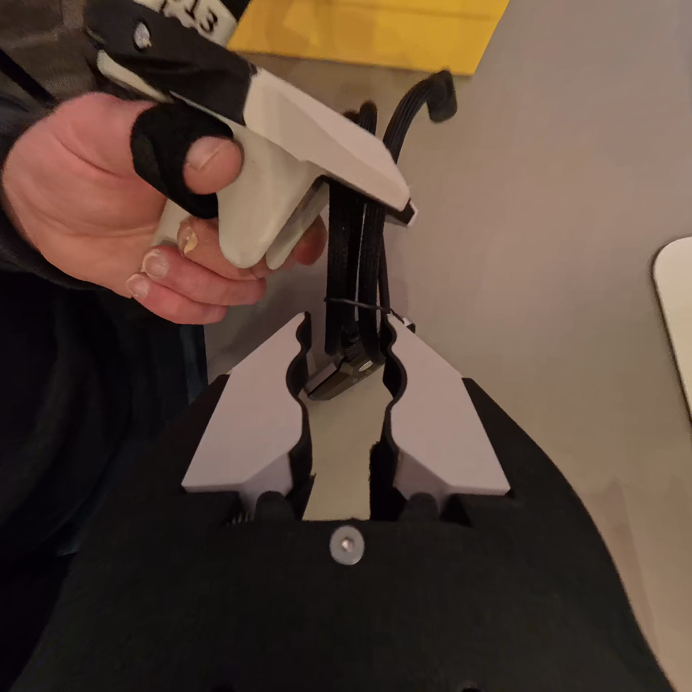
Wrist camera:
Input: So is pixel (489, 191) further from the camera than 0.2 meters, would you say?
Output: yep
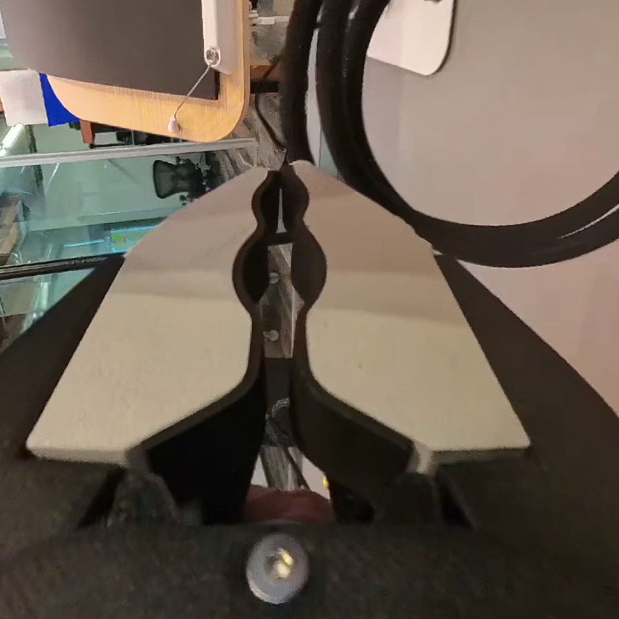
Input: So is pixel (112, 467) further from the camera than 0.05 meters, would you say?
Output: yep
